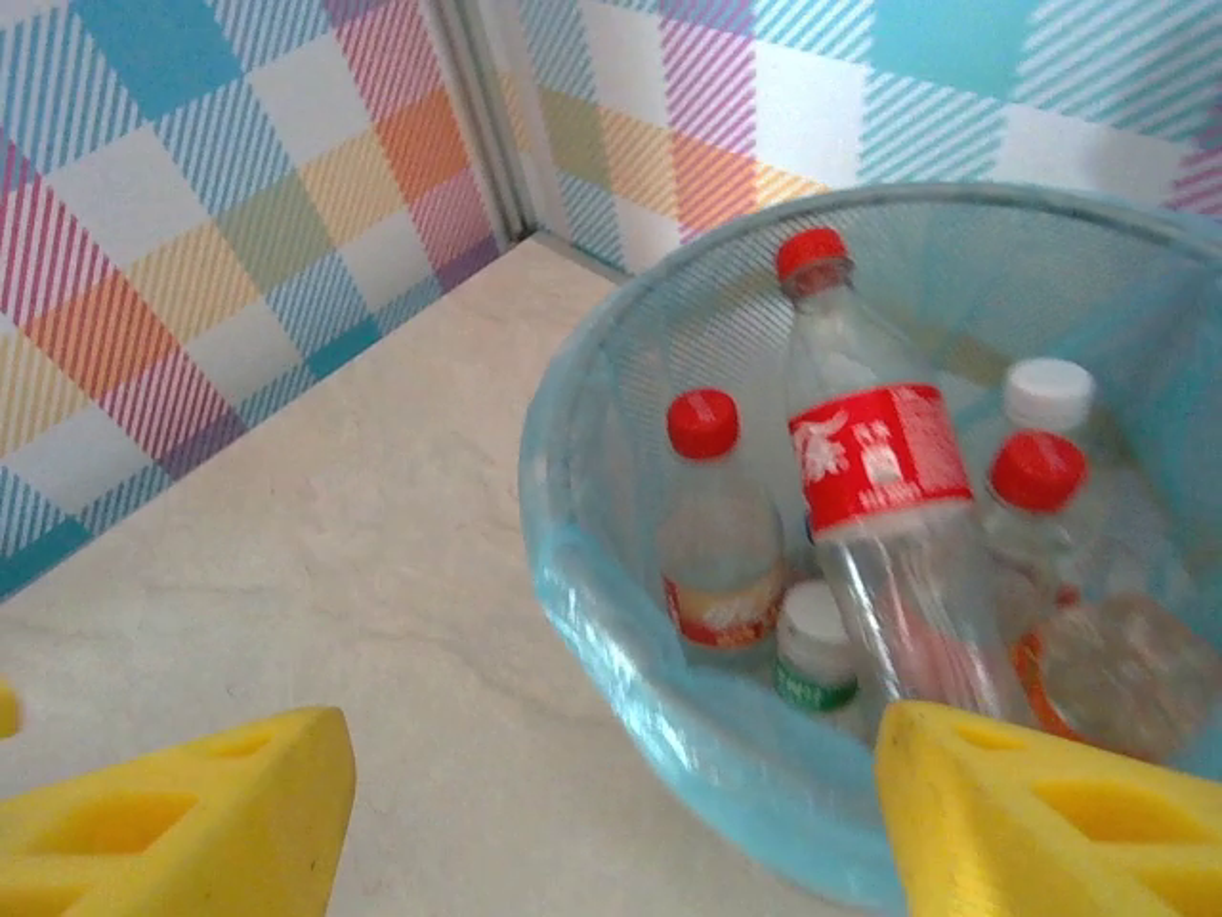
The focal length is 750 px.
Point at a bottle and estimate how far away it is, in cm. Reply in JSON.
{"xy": [884, 476], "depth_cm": 26.3}
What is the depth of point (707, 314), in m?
0.320
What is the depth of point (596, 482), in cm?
26.3
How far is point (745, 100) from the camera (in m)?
0.528
